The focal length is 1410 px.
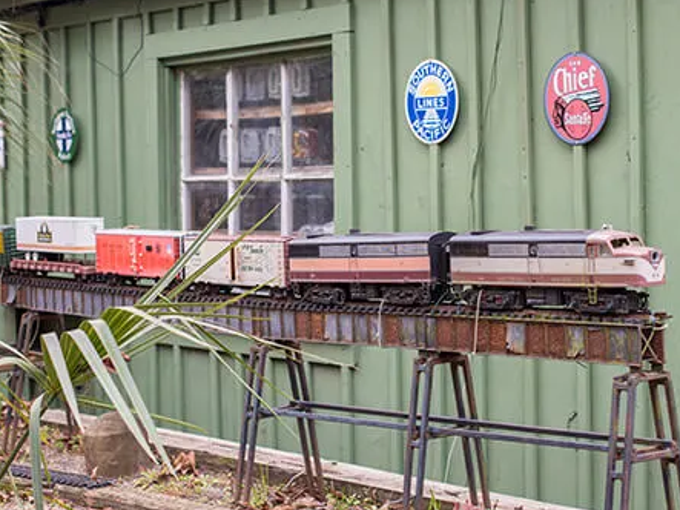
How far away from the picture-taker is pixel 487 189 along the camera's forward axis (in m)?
8.50

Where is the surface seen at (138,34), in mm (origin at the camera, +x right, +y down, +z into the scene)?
(-1551, -1699, 10905)

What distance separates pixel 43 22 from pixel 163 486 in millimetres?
5279

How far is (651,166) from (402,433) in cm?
246

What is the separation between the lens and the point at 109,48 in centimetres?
1119

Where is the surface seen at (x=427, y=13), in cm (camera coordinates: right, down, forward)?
(54, -150, 877)

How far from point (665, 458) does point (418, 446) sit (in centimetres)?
119

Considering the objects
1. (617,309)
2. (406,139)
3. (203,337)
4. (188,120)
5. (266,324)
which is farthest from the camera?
(188,120)

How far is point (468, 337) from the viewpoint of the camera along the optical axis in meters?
6.45

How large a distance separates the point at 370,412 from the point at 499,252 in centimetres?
126

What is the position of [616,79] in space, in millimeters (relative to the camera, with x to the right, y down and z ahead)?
(1537, -978, 7839)

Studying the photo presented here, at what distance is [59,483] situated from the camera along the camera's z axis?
7449mm

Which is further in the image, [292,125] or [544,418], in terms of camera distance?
[292,125]

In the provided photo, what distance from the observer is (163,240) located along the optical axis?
322 inches

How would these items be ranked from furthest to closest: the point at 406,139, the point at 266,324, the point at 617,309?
the point at 406,139, the point at 266,324, the point at 617,309

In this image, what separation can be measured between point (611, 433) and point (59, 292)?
442 cm

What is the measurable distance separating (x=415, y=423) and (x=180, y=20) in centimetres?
484

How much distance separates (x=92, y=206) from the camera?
1132 cm

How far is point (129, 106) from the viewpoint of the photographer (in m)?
11.0

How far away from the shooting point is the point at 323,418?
687 centimetres

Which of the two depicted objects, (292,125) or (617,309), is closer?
(617,309)

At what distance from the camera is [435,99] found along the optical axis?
8.74 m
